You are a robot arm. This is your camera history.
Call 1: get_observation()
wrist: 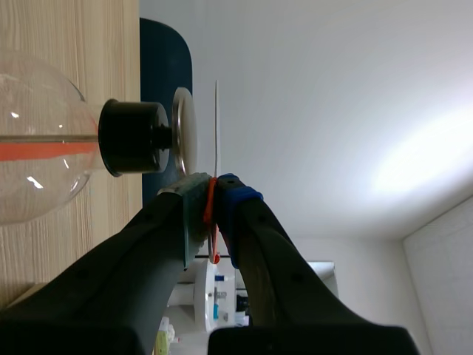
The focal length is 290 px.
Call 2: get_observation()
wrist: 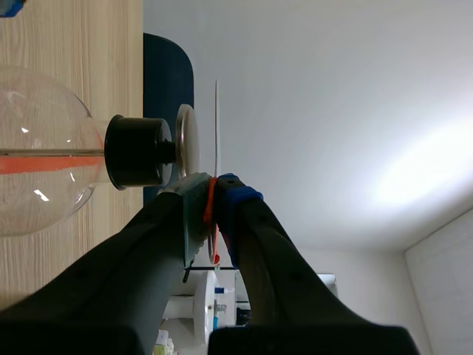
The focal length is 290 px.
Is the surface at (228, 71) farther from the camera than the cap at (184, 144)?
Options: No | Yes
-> Yes
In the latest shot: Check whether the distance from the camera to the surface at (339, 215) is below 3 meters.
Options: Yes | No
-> Yes
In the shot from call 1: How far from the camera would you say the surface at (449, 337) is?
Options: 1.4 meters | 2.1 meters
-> 2.1 meters
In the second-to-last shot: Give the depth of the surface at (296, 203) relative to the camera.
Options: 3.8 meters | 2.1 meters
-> 2.1 meters
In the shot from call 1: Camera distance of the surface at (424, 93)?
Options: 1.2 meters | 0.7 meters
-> 1.2 meters
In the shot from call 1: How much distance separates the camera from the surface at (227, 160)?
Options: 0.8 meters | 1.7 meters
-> 1.7 meters
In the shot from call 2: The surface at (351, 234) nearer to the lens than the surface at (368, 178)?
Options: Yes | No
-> No
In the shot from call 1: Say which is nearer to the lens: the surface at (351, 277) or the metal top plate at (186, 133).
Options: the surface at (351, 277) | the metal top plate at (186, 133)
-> the metal top plate at (186, 133)
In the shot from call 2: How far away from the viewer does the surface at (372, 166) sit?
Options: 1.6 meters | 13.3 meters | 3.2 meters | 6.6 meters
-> 1.6 meters
